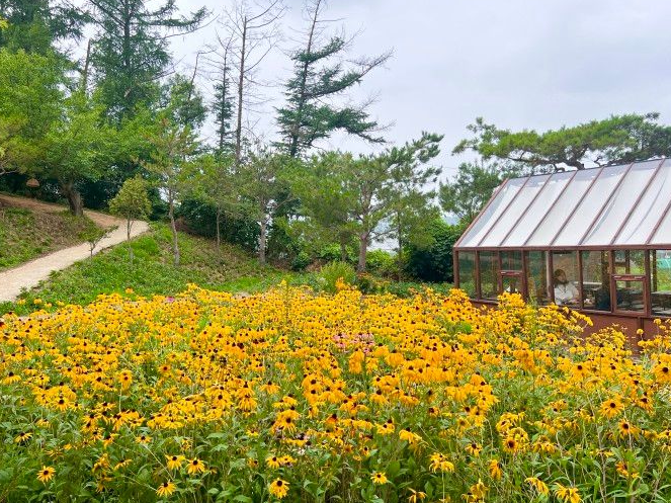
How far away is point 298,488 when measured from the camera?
2.46 m

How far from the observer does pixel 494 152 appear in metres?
19.5

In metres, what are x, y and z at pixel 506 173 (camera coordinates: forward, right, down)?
(20.26, 6.38, -2.91)

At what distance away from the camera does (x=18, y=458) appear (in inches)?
114

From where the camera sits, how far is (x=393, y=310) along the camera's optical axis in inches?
213

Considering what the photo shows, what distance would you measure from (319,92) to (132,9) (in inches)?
377

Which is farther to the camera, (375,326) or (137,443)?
(375,326)

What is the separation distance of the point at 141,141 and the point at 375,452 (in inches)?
844

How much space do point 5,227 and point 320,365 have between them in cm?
1556

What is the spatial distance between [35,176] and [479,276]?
645 inches

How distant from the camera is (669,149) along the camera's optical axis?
21.2 meters

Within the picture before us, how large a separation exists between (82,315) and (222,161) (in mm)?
17002

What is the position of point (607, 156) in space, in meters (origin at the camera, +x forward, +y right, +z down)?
(19.97, 10.01, -3.50)

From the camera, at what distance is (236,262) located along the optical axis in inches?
759

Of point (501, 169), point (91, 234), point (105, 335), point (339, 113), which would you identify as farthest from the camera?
point (339, 113)

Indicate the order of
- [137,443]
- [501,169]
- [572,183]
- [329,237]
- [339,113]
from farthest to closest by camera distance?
[339,113], [501,169], [329,237], [572,183], [137,443]

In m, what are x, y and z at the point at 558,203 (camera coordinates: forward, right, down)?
(10.53, 4.32, -0.92)

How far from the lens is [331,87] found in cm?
2506

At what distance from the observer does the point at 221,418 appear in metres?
2.54

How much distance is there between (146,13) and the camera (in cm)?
2567

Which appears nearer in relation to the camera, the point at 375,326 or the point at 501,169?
the point at 375,326

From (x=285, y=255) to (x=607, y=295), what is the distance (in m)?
13.7
